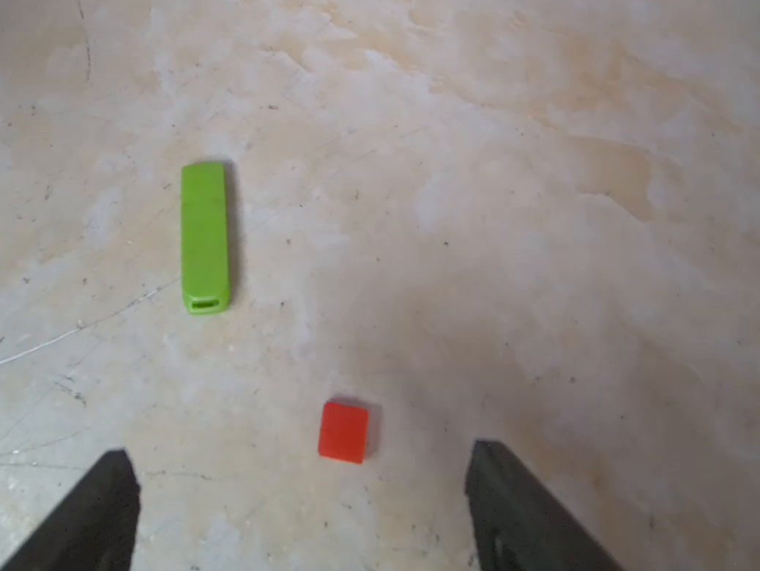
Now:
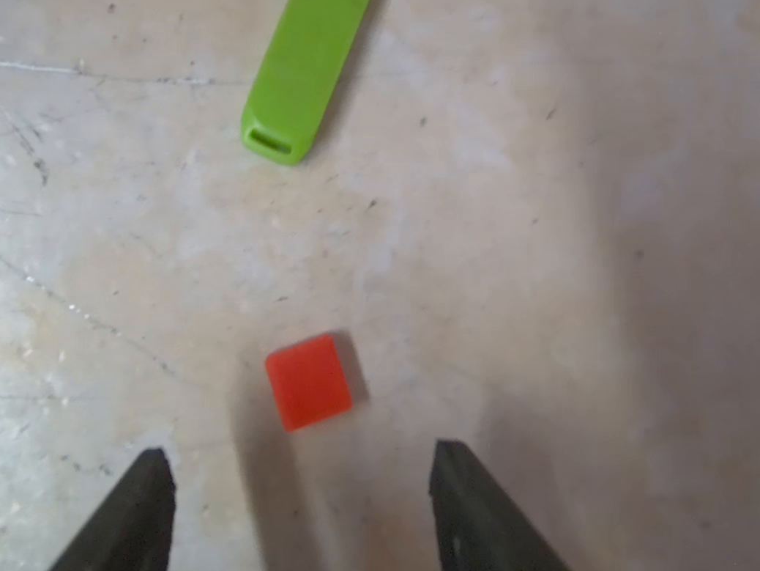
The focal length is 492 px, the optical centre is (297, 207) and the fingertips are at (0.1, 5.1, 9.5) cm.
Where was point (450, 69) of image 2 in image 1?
[289, 204]
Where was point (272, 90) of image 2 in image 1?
[193, 274]
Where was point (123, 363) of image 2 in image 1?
[178, 490]
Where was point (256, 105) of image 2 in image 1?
[188, 288]
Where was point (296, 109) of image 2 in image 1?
[211, 277]
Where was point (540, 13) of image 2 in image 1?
[323, 147]
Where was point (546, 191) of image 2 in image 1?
[376, 239]
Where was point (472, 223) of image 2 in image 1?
[343, 281]
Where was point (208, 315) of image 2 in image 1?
[216, 428]
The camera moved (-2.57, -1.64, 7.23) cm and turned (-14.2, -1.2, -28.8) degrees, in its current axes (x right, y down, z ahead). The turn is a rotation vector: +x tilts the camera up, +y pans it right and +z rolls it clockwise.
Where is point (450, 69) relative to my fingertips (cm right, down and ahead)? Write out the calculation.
Same point in image 1: (289, 204)
Lens distortion: small
Corrected for the turn = (289, 204) rotated by (14.2, 1.2, 28.8) degrees = (332, 84)
Disparity in x = 332 − 450 = -118 px
Pixels from centre = 332 − 297 = 35 px
Depth = (focal length × move right − pixels from centre × move ahead) ÷ disparity = (492 × (-2.57) − 35 × 7.23) ÷ (-118) = (-1264.44 − 253.05) ÷ (-118) = -1517.49 ÷ (-118) = 12.9 cm
Right of the camera ≈ 4.0 cm
Down from the camera ≈ -3.3 cm
From the fingertips = (right, down, depth) − fingertips = (4.0, -3.3, 12.9) − (0.1, 5.1, 9.5) = (3.9, -8.4, 3.4) cm
If I closed now, would that point be between the fingertips? no
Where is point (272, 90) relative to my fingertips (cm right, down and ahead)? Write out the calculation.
Same point in image 1: (193, 274)
Lens distortion: small
Corrected for the turn = (193, 274) rotated by (14.2, 1.2, 28.8) degrees = (213, 100)
Disparity in x = 213 − 272 = -59 px
Pixels from centre = 213 − 297 = -84 px
Depth = (focal length × move right − pixels from centre × move ahead) ÷ disparity = (492 × (-2.57) − (-84) × 7.23) ÷ (-59) = (-1264.44 − (-607.32)) ÷ (-59) = -657.12 ÷ (-59) = 11.1 cm
Right of the camera = (x − centre x) × depth ÷ focal length = (272 − 297) × 11.1 ÷ 492 = -0.6 cm
Down from the camera = (y − centre y) × depth ÷ focal length = (90 − 207) × 11.1 ÷ 492 = -2.6 cm
From the fingertips = (right, down, depth) − fingertips = (-0.6, -2.6, 11.1) − (0.1, 5.1, 9.5) = (-0.7, -7.7, 1.6) cm
If I closed now, would that point be between the fingertips? no
